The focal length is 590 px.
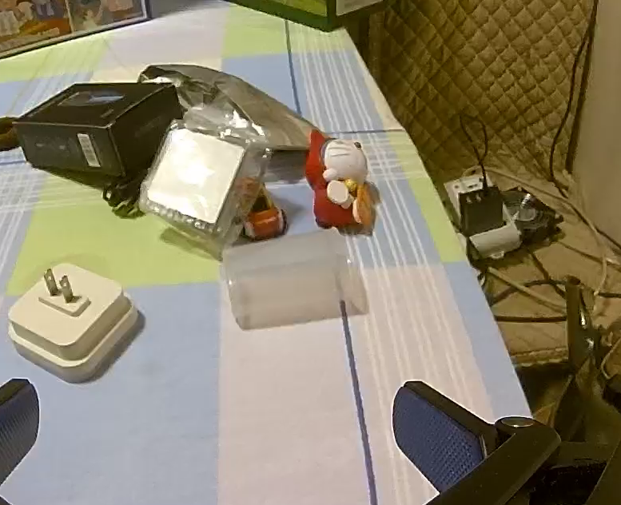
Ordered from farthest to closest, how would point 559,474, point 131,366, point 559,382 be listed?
point 559,382
point 131,366
point 559,474

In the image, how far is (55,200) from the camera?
1.472ft

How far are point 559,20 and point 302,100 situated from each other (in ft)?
1.899

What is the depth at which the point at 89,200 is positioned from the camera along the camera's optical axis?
1.472ft

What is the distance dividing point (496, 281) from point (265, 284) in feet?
1.755

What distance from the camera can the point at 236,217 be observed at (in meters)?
0.395

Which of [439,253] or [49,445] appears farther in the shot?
[439,253]

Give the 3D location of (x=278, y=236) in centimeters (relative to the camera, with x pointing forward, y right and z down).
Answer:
(41.9, -2.2, -1.1)

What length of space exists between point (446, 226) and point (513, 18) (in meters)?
0.612

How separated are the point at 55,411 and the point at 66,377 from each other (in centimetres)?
2.2

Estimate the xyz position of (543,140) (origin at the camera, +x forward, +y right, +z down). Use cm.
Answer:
(100.0, 42.0, -19.5)

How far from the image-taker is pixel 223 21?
720 mm

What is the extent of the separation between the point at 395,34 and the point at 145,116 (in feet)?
1.779

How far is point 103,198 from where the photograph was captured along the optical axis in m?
0.449

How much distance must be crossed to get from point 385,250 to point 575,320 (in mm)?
331

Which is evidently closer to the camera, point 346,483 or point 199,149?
point 346,483

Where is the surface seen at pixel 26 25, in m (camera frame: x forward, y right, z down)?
(0.651, -0.348, -0.289)

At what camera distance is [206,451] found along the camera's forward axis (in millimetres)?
291

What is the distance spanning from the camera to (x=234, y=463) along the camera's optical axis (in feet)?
0.940

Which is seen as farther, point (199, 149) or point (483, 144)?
point (483, 144)

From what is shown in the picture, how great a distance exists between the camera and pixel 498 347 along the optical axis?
1.131 feet

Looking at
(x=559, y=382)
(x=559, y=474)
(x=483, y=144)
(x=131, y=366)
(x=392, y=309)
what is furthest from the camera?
(x=483, y=144)

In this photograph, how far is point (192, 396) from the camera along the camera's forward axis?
0.316 meters
